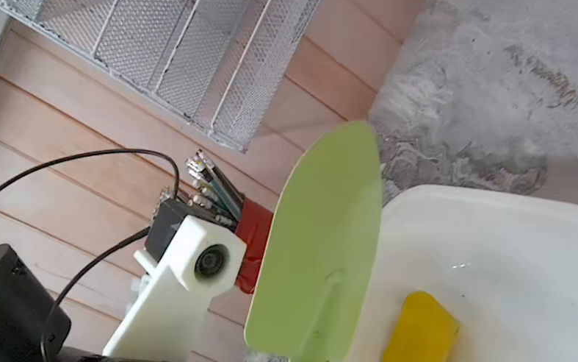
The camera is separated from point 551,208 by 23.2 centimetres.
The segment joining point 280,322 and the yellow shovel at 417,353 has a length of 18.1 centimetres.
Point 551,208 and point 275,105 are 48.7 centimetres apart.
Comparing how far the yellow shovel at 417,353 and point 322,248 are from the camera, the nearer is point 322,248.
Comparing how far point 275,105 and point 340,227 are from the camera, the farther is point 275,105.
